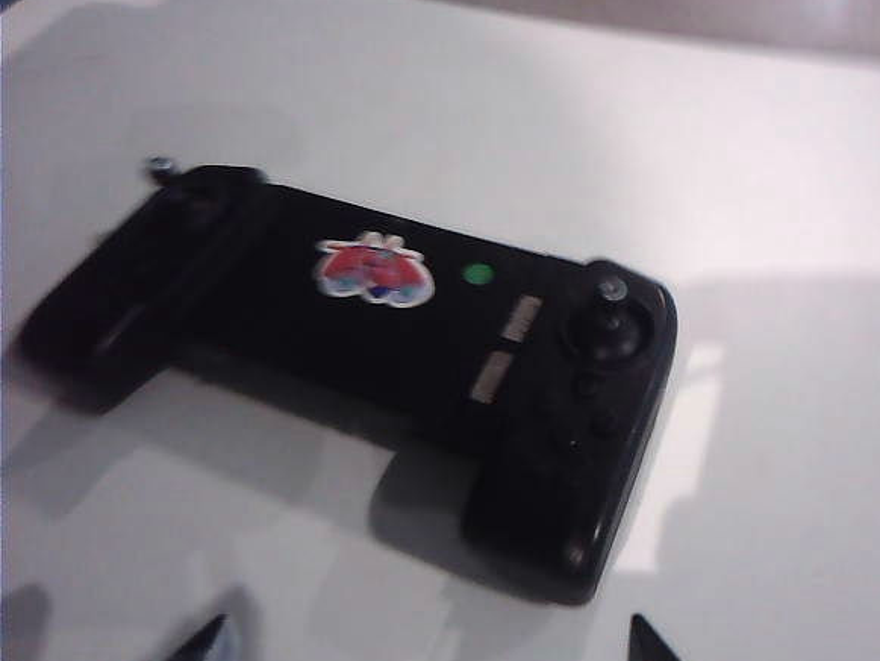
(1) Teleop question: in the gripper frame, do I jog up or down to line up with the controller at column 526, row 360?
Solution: down
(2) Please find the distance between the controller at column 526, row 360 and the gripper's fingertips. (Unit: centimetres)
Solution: 13.1cm
